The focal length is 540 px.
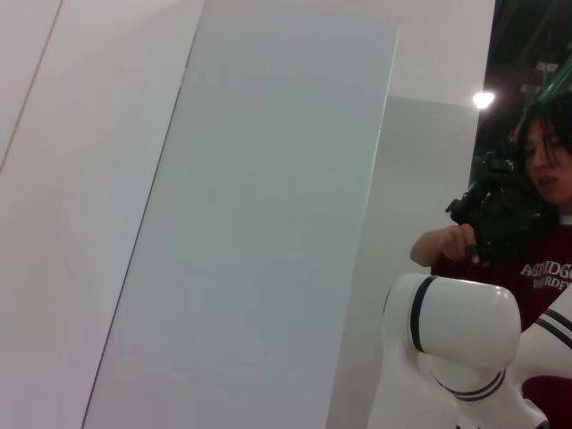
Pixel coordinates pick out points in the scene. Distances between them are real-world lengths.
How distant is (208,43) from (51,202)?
508 millimetres

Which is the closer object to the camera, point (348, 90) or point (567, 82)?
point (348, 90)

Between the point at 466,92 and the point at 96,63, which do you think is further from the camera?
the point at 466,92

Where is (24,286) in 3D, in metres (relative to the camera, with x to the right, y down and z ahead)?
(-0.315, 0.086, 0.679)

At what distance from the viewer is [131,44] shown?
84.6 centimetres

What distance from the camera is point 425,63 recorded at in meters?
2.211

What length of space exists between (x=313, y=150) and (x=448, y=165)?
4.002 feet

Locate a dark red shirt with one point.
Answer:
(508,284)

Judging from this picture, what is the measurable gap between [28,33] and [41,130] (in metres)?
0.113

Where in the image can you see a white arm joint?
[450, 335]

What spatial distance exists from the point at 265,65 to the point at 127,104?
0.314m

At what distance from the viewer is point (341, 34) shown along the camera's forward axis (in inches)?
42.61

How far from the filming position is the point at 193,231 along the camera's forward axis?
3.173 ft

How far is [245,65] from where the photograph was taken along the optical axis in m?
1.057

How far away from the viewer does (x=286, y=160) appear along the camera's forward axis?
1008 millimetres

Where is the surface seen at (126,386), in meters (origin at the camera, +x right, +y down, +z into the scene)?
(-0.251, 0.278, 0.896)

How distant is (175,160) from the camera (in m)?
1.000

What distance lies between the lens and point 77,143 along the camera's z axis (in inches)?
29.16

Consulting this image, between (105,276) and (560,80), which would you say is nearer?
(105,276)
